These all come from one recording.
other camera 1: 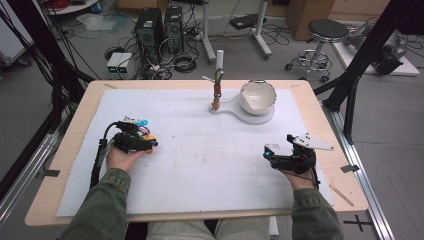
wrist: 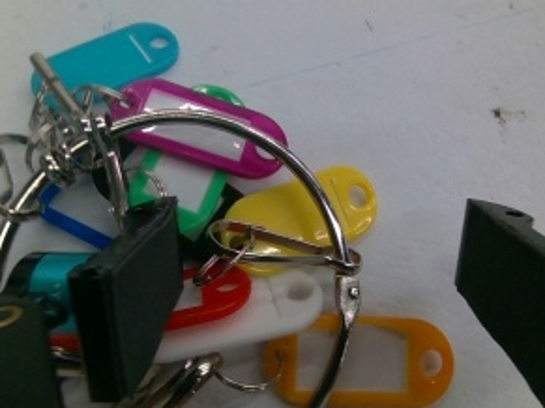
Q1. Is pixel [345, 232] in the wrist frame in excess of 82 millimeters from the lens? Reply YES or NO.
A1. YES.

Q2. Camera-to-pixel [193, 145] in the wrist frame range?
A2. Roughly 109 millimeters.

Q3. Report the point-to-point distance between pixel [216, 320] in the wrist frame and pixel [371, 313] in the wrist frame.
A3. Roughly 44 millimeters.

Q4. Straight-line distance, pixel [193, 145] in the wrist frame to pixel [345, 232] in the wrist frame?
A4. Roughly 49 millimeters.

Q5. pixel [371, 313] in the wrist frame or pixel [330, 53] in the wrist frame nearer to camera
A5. Pixel [371, 313] in the wrist frame.

